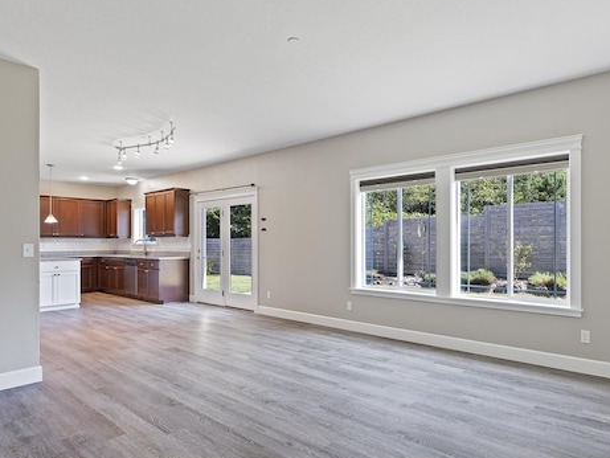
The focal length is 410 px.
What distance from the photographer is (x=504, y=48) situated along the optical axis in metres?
3.11

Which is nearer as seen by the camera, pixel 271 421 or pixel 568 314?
pixel 271 421

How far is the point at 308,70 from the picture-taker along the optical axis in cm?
371

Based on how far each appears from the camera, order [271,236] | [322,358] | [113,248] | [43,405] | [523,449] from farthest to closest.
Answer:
1. [113,248]
2. [271,236]
3. [322,358]
4. [43,405]
5. [523,449]

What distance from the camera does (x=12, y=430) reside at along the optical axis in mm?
2832

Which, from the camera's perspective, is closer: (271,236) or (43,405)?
(43,405)

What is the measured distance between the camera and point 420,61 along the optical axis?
11.2 feet

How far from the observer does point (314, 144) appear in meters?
6.16

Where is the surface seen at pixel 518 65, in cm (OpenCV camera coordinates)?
(184, -141, 338)

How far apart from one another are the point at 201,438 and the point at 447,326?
9.68ft

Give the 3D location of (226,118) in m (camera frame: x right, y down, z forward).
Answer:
(-0.93, -1.35, 5.19)

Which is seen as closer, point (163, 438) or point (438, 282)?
point (163, 438)

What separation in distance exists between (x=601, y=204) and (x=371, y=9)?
263cm

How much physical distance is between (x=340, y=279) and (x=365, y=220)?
0.90m

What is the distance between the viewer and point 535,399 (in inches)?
116

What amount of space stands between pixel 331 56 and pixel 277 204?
3.55 m

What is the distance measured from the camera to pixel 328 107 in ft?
15.3

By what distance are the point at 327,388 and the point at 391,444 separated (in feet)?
3.36

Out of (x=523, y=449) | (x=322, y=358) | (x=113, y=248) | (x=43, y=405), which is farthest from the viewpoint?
(x=113, y=248)

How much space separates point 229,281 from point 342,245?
3.01 metres

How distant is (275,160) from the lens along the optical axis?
22.4 feet

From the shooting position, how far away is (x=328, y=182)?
5899mm

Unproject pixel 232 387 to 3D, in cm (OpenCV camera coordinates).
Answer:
(-60, 134, 349)
